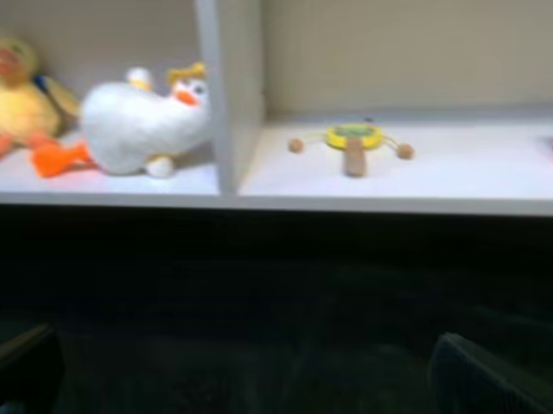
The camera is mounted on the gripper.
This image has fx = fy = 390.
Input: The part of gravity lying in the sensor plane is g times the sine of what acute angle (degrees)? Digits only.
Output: 58
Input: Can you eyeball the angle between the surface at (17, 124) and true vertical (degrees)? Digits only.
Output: 10
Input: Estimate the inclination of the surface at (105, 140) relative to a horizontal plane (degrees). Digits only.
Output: 86
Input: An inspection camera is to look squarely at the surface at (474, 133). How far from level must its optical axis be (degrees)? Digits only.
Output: 90
